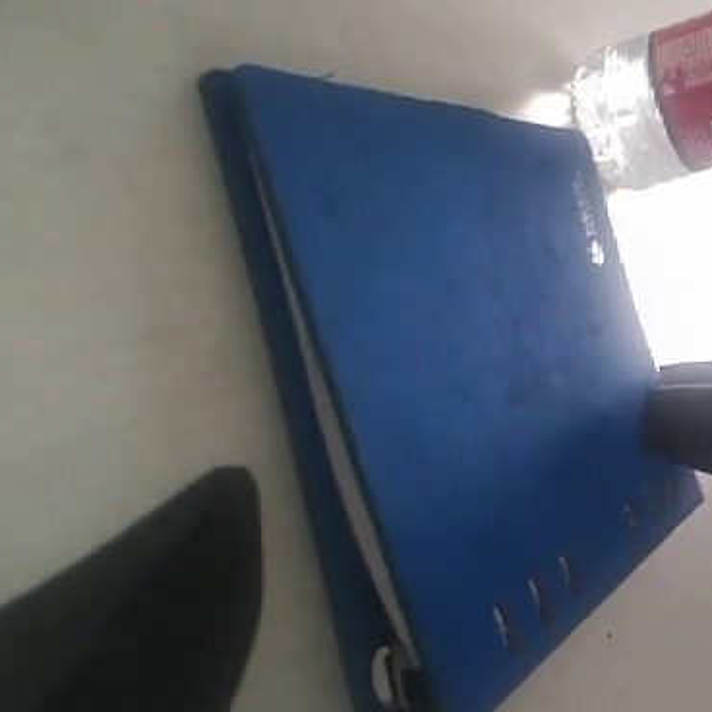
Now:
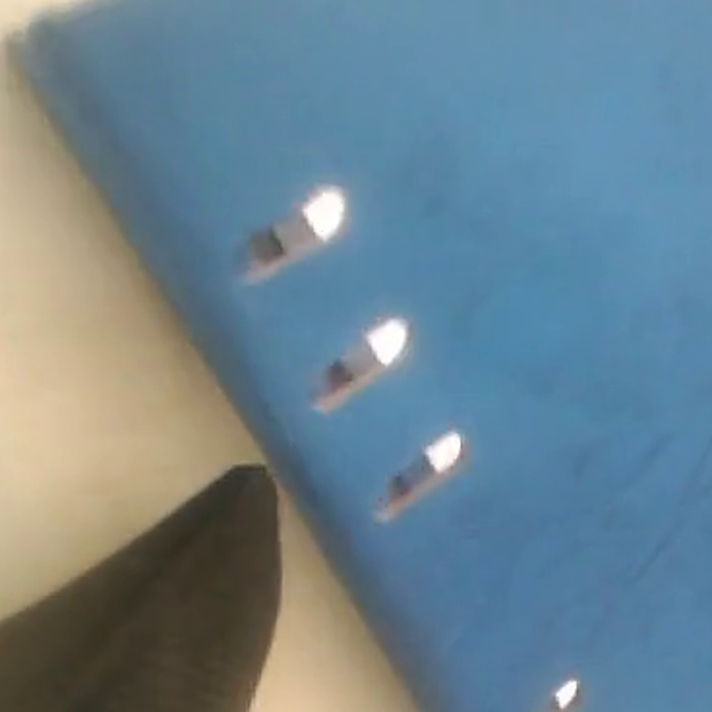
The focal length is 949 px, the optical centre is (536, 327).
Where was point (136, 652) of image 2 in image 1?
on the gripper
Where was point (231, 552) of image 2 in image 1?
on the gripper
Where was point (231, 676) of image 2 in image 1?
on the gripper
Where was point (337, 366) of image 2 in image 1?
moved
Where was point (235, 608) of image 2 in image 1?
on the gripper
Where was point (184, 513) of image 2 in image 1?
on the gripper
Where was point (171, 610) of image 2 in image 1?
on the gripper
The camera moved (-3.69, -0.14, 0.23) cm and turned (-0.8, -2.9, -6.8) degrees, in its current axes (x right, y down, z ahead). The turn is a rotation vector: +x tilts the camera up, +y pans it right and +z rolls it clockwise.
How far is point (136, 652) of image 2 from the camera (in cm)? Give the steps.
Match in image 1: it moves with the camera, so can't triangulate
Estimated depth ≈ 7.5 cm
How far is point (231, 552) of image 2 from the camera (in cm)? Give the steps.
Match in image 1: it moves with the camera, so can't triangulate
Estimated depth ≈ 9.8 cm
